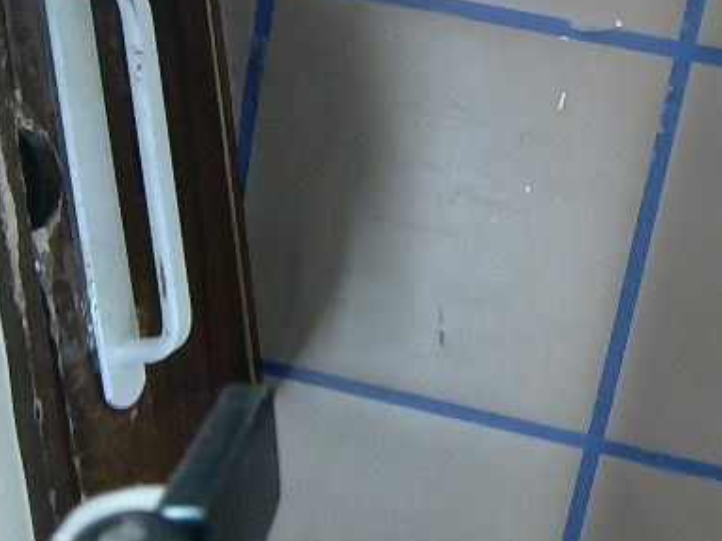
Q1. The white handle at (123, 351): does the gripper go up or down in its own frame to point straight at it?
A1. Down.

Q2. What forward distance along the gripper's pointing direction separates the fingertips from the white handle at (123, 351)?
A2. 19.2 cm.

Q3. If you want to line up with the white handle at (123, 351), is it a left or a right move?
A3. Left!

